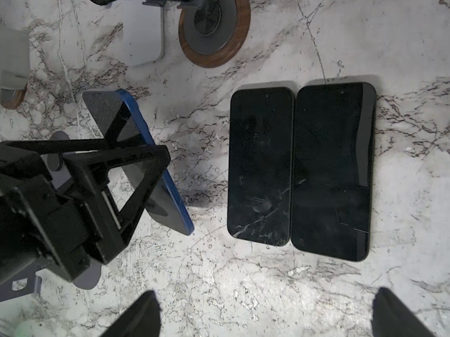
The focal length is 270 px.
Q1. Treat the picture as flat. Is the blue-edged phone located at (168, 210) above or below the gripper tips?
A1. above

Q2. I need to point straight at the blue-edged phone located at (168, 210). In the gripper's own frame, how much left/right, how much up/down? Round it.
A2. left 9 centimeters / down 8 centimeters

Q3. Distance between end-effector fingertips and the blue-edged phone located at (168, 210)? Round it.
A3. approximately 20 centimeters

